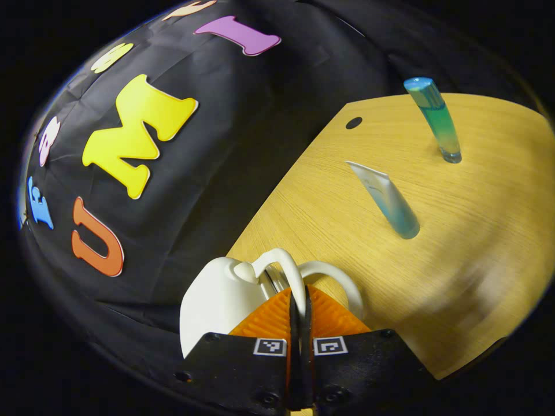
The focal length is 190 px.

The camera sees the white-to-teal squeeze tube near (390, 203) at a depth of 13 cm.
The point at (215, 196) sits 49 cm from the camera.
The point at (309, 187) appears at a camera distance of 40 cm.
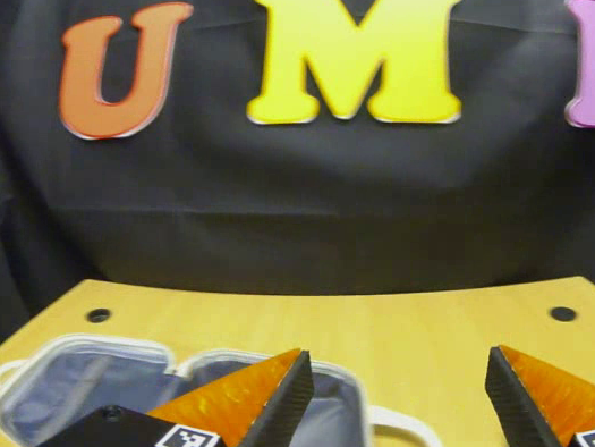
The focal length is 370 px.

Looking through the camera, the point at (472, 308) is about 52 cm away.
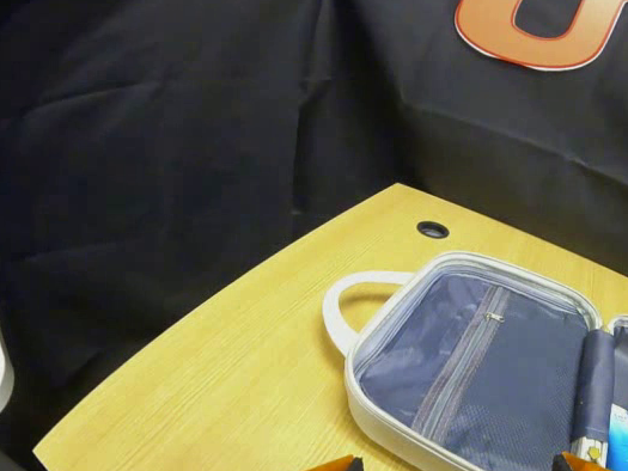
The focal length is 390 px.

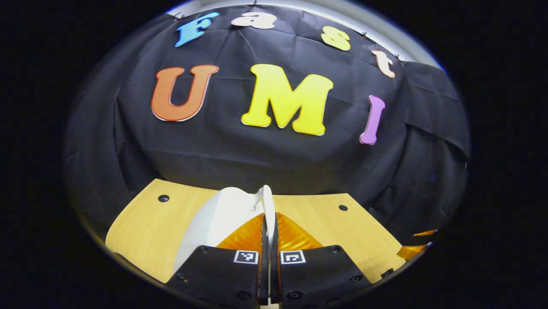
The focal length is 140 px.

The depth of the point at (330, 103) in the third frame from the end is 52 cm.
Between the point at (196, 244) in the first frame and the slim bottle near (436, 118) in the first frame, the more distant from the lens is the point at (196, 244) in the first frame.
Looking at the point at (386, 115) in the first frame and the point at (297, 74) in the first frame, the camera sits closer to the point at (386, 115) in the first frame.
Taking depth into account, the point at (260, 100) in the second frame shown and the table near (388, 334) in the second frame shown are 45 cm apart.
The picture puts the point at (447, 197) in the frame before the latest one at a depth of 67 cm.
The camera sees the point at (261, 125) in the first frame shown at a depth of 45 cm.
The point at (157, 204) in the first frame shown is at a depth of 45 cm.
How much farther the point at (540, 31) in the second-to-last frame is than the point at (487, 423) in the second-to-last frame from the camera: 24 cm.
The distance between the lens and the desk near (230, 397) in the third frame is 29 cm.
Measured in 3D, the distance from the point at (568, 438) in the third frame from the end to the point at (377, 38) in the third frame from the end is 58 cm.
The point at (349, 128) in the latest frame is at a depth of 54 cm.
